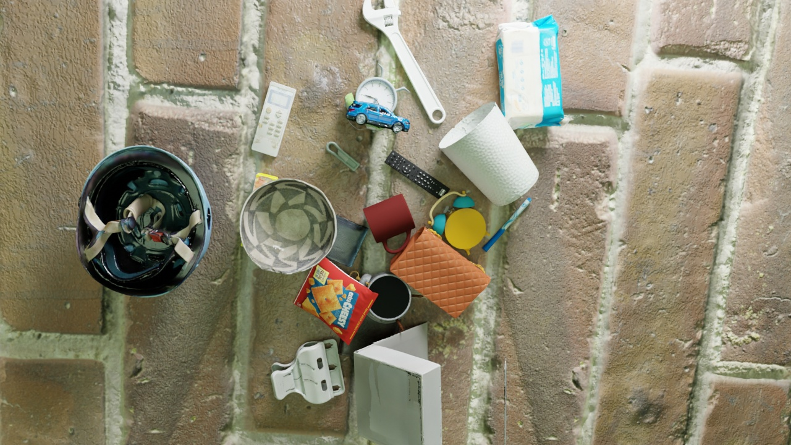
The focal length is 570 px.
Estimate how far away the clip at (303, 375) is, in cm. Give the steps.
Opposite edges: (270, 375), (343, 375)
True span across the line of sight ≈ 14.9 cm
Span in the image = 343 − 270 = 73 px
Depth = focal length × true span ÷ span in the image = 570 × 14.9 ÷ 73 = 116.3 cm
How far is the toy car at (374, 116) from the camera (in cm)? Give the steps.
Opposite edges: (347, 110), (410, 124)
True span across the line of sight ≈ 11.8 cm
Span in the image = √((410 − 347)² + (124 − 110)²) = 65 px
Depth = focal length × true span ÷ span in the image = 570 × 11.8 ÷ 65 = 103.5 cm
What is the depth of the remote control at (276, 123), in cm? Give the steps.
Opposite edges: (283, 84), (262, 153)
True span across the line of sight ≈ 13.9 cm
Span in the image = √((283 − 262)² + (153 − 84)²) = 72 px
Depth = focal length × true span ÷ span in the image = 570 × 13.9 ÷ 72 = 110.0 cm
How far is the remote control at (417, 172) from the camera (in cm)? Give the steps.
Opposite edges: (387, 156), (445, 194)
True span across the line of sight ≈ 13.7 cm
Span in the image = √((445 − 387)² + (194 − 156)²) = 69 px
Depth = focal length × true span ÷ span in the image = 570 × 13.7 ÷ 69 = 113.2 cm
